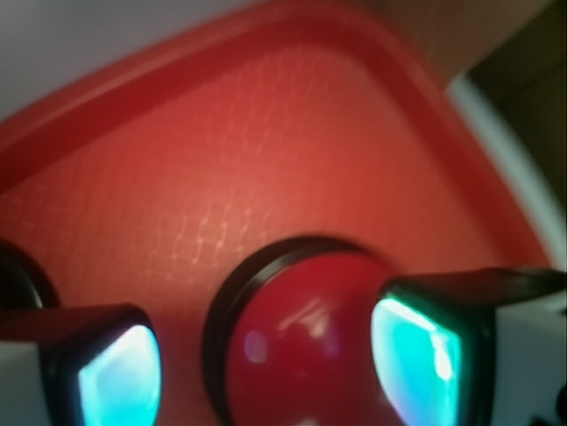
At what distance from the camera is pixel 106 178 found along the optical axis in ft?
0.377

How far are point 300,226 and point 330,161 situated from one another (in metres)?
0.033

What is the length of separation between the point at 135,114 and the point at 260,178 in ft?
0.194

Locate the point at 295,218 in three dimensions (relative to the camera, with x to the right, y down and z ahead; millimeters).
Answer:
(11, 1, 124)

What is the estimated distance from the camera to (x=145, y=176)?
11.8cm

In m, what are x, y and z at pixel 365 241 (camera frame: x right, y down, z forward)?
(0.041, 0.011, 0.126)

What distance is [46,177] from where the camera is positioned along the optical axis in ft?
0.365

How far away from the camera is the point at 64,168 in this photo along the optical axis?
4.45 inches

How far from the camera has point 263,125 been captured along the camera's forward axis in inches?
5.09

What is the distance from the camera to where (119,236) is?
11.2 cm

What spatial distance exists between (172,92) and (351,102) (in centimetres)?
8.2

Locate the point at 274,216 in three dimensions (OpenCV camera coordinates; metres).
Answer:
(0.002, 0.000, 0.123)

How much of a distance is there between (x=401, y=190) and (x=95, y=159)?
5.24 inches

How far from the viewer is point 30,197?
0.358ft

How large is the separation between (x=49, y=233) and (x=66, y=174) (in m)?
0.024

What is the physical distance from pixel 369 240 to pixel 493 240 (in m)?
0.065

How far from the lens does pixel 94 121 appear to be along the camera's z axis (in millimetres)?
115

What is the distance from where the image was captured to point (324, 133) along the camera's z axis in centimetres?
13.3
